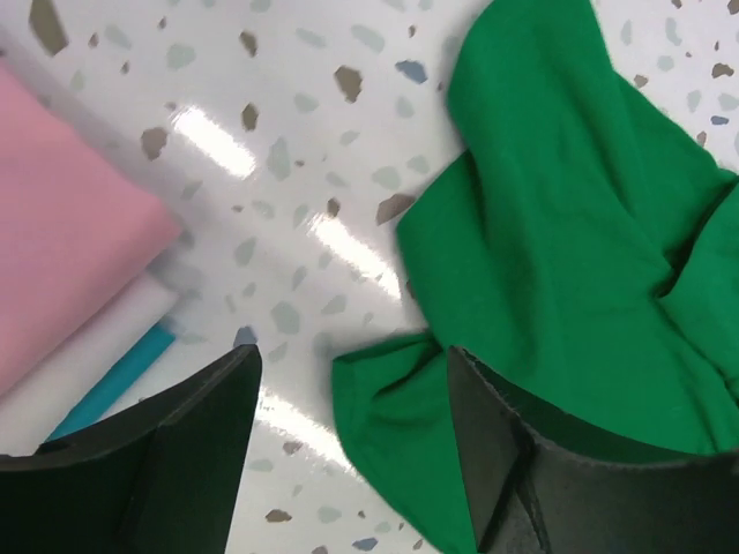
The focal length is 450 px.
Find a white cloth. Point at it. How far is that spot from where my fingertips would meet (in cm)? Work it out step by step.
Where the fingertips would meet: pixel (352, 355), depth: about 14.8 cm
White cloth: pixel (35, 406), depth: about 18.5 cm
Forward = object depth - fingertip depth = 18.5 - 14.8 = 3.7 cm
Right of the fingertips: about -13.4 cm
Down from the fingertips: about 2.8 cm
Distance = sqrt(forward^2 + right^2 + down^2) = sqrt(3.7^2 + (-13.4)^2 + 2.8^2) = 14.2 cm
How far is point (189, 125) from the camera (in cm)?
23.2
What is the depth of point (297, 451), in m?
0.269
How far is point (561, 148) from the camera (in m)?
0.287
